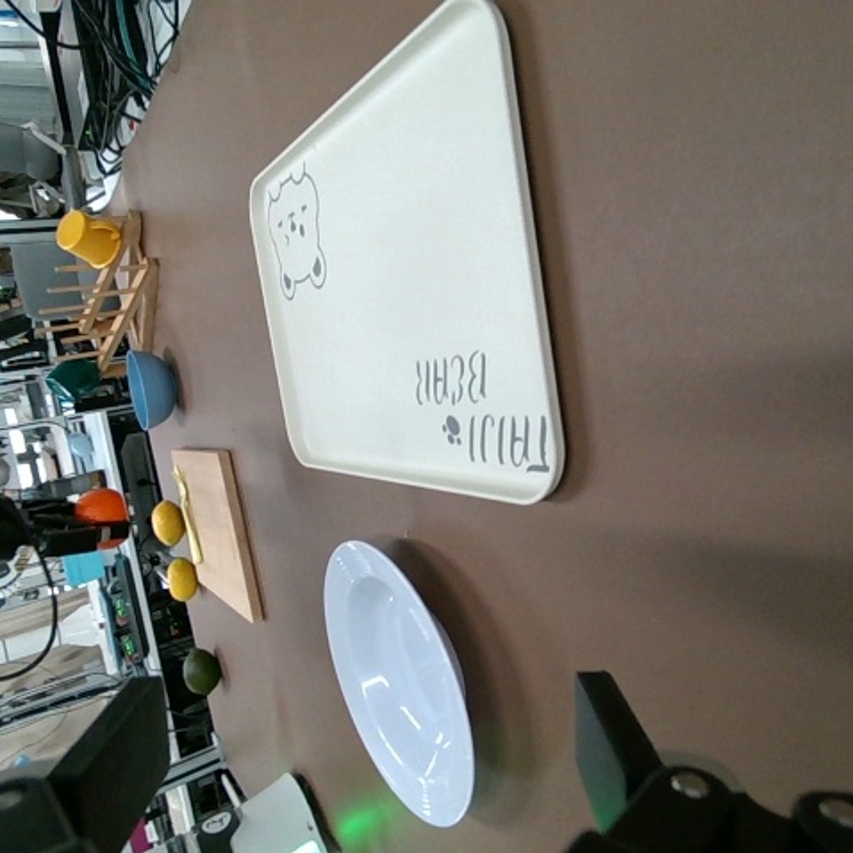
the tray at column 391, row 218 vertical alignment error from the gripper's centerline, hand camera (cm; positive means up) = +16.5
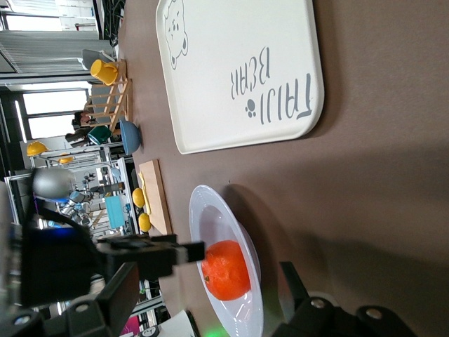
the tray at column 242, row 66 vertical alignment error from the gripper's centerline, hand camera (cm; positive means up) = +15.4
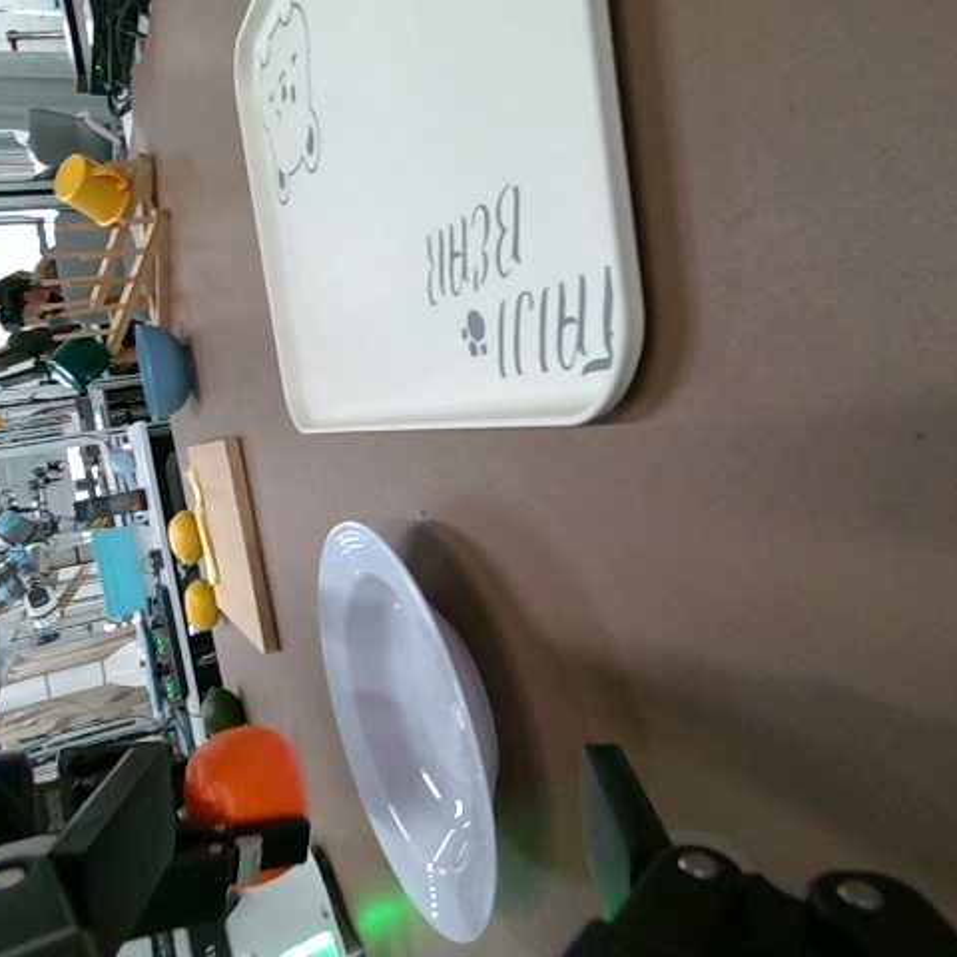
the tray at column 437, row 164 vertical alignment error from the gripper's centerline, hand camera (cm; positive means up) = +17.2
